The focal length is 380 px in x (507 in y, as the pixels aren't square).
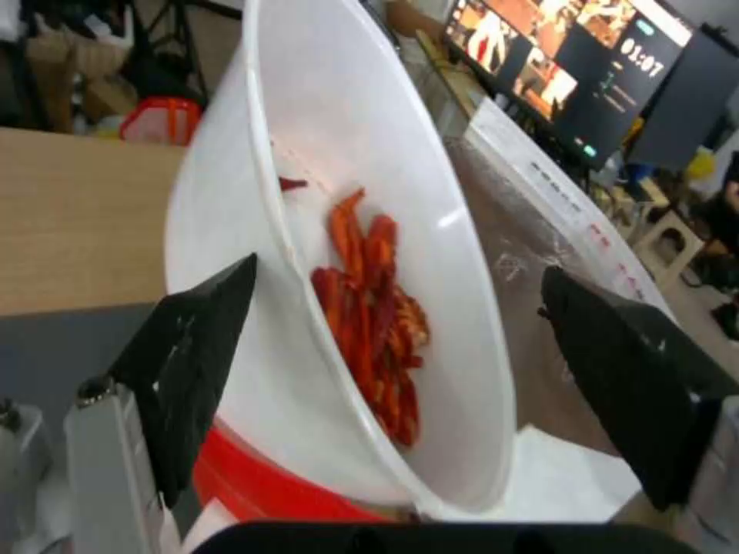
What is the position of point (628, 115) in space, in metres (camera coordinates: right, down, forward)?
(0.816, -0.384, 1.164)

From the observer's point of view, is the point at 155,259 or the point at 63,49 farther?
the point at 63,49

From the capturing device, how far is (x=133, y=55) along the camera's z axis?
172.6 centimetres

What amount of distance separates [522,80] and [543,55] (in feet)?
0.26

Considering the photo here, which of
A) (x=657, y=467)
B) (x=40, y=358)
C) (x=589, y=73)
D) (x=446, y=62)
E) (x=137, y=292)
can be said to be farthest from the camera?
(x=446, y=62)

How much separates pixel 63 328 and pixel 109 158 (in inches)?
9.09

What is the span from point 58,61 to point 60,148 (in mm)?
1126

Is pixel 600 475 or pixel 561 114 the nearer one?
pixel 600 475

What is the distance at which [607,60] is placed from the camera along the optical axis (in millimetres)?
1129

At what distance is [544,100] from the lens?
3.880ft

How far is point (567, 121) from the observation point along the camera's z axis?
3.888 ft

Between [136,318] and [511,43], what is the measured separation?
46.21 inches

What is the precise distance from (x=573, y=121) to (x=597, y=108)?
73 mm

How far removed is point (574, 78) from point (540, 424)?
3.869 ft

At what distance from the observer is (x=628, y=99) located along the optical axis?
3.784 ft

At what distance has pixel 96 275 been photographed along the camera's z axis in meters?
0.46

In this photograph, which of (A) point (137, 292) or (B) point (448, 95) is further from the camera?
(B) point (448, 95)

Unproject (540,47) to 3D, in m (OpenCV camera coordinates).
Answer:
(0.532, -0.537, 1.149)

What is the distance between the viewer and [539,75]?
3.834 feet

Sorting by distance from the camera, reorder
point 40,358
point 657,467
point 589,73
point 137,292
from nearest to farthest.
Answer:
point 657,467 < point 40,358 < point 137,292 < point 589,73

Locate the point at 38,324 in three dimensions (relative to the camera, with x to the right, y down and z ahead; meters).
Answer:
(-0.361, 0.037, 0.404)

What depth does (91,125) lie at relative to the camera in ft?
4.63

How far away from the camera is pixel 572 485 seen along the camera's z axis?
243mm
